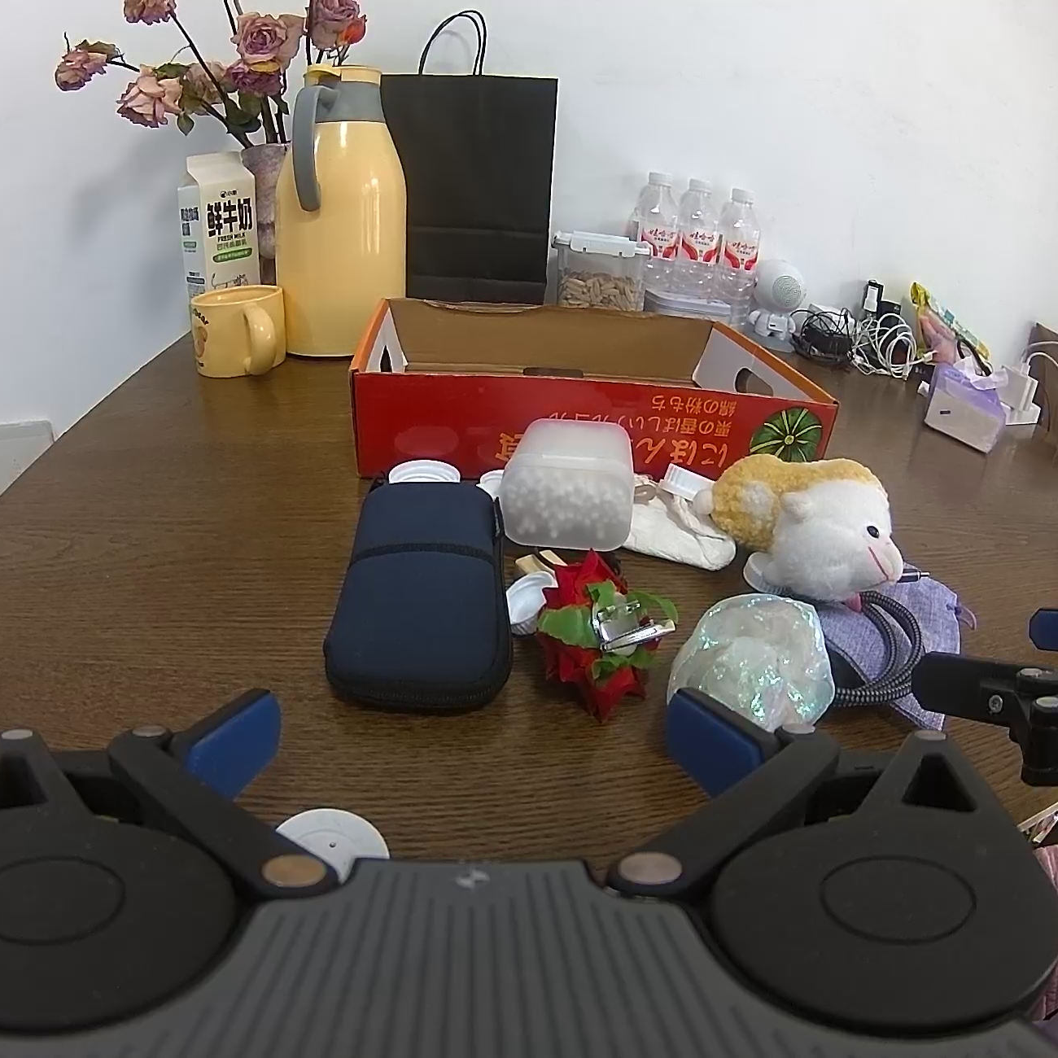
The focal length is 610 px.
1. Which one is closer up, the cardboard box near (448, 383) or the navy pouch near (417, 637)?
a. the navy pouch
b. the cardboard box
a. the navy pouch
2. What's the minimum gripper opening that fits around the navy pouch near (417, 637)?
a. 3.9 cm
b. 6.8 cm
b. 6.8 cm
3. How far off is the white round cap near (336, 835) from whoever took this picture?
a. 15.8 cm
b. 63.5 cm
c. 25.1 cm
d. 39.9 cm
a. 15.8 cm
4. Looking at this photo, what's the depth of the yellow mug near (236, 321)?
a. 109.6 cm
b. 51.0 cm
b. 51.0 cm
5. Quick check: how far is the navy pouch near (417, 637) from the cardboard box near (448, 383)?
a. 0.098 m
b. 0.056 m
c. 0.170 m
c. 0.170 m
